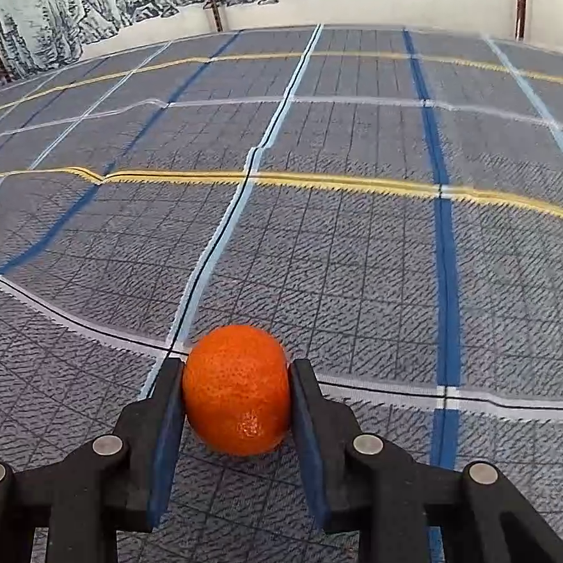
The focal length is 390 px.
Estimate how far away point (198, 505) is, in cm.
10.9
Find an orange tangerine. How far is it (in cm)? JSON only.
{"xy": [237, 389], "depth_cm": 9.7}
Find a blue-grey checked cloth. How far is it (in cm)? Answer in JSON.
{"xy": [366, 219], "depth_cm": 17.7}
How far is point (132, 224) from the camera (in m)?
0.211
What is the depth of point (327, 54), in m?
0.337
